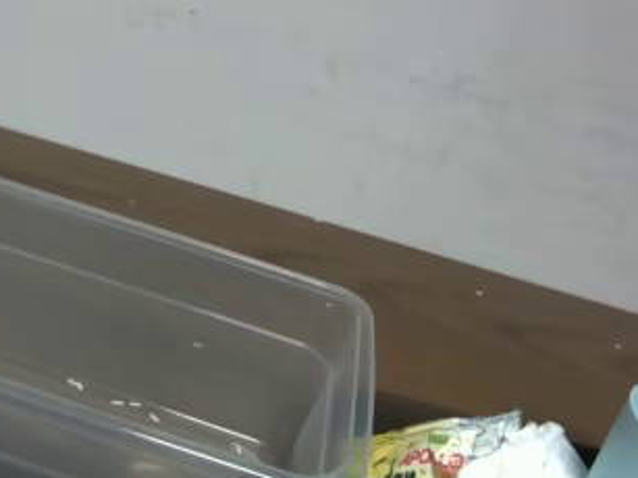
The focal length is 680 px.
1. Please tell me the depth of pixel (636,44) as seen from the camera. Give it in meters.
0.561
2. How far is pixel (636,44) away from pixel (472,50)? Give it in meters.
0.119
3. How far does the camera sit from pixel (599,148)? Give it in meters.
0.592
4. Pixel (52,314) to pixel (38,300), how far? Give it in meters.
0.010
